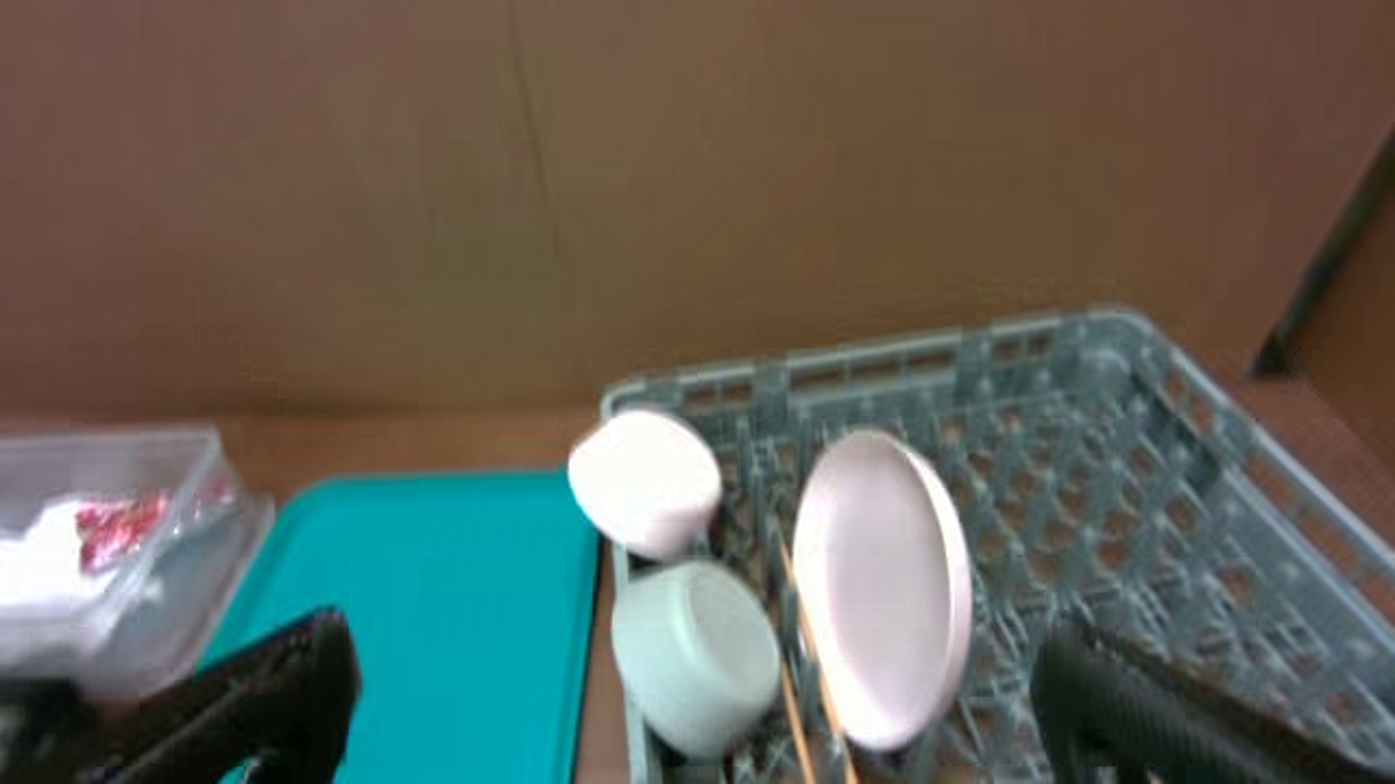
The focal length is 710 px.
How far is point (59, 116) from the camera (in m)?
0.570
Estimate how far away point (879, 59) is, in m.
0.518
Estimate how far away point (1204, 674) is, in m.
0.469
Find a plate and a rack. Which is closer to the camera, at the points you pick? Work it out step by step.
Plate: at (886, 589), depth ~ 43.9 cm
Rack: at (1134, 436), depth ~ 60.6 cm
Comparison: 43.9 < 60.6
Answer: plate
